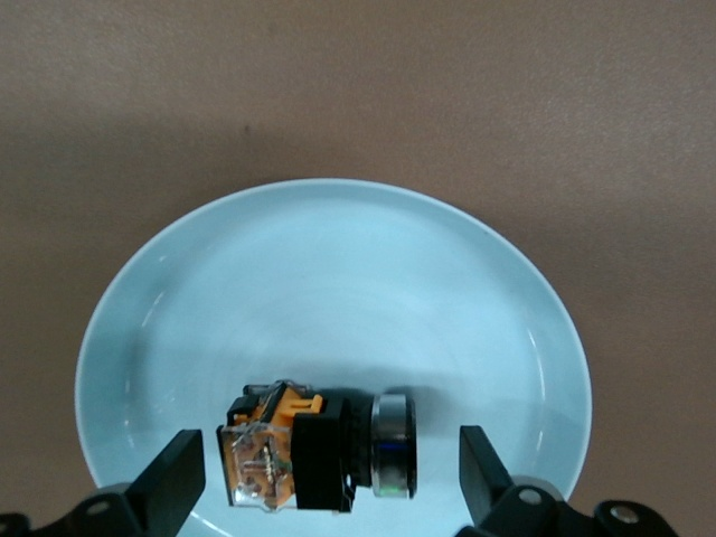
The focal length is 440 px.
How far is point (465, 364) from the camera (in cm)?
16.5
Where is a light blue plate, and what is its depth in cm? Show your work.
Pixel: (319, 282)
Edge pixels: (79, 358), (584, 358)
Span in the image = 584 - 79 = 505 px
Actual span: about 17.4 cm
Distance from the camera = focal length * actual span / span in the image = 440 * 17.4 / 505 = 15.2 cm
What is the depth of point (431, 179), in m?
0.15
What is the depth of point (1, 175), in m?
0.15
